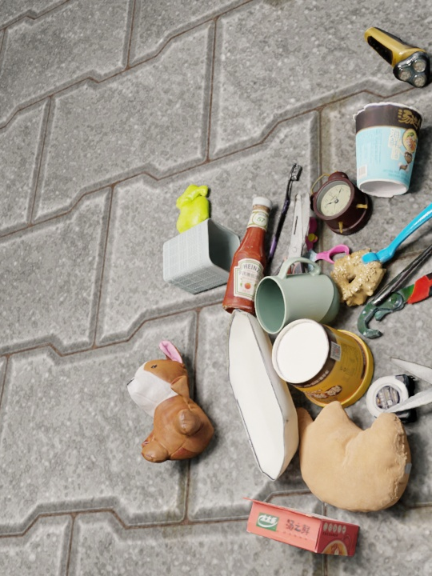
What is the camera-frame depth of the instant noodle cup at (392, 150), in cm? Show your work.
Opposite edges: (388, 102), (388, 197)
Real size parallel to the image plane ≈ 14.8 cm
Size in pixels = 197 - 102 = 95 px
Focal length ≈ 730 px
Distance = focal length · real size / size in pixels = 730 · 14.8 / 95 = 113.7 cm
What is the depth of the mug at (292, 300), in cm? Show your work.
Opposite edges: (254, 296), (340, 296)
Real size parallel to the image plane ≈ 12.6 cm
Size in pixels = 340 - 254 = 86 px
Distance = focal length · real size / size in pixels = 730 · 12.6 / 86 = 107.0 cm
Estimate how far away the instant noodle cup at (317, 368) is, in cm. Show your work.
Opposite edges: (272, 361), (373, 361)
Real size parallel to the image plane ≈ 14.6 cm
Size in pixels = 373 - 272 = 101 px
Distance = focal length · real size / size in pixels = 730 · 14.6 / 101 = 105.5 cm
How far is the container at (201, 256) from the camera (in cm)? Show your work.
Opposite edges: (162, 247), (238, 247)
Real size parallel to the image plane ≈ 13.1 cm
Size in pixels = 238 - 162 = 76 px
Distance = focal length · real size / size in pixels = 730 · 13.1 / 76 = 125.8 cm
